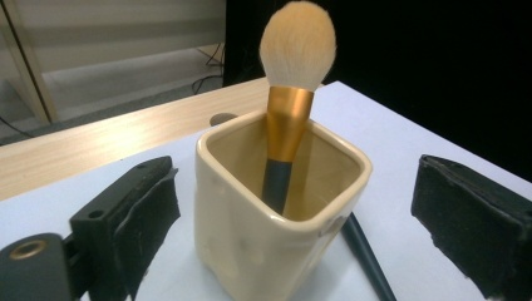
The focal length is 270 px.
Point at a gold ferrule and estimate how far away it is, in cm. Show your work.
Location: (289, 98)
Endpoints: (278, 159), (292, 88)
Apparent size = √((292 − 278)² + (159 − 88)²) = 72 px
True size ≈ 4.3 cm
Depth = focal length × true size / apparent size = 270 × 4.3 / 72 = 16.1 cm
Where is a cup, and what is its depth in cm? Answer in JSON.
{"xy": [261, 247], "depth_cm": 13.1}
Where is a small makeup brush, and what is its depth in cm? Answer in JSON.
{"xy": [297, 42], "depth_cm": 15.2}
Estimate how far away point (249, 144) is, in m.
0.180
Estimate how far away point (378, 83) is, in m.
0.827
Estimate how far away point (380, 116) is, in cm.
43.9
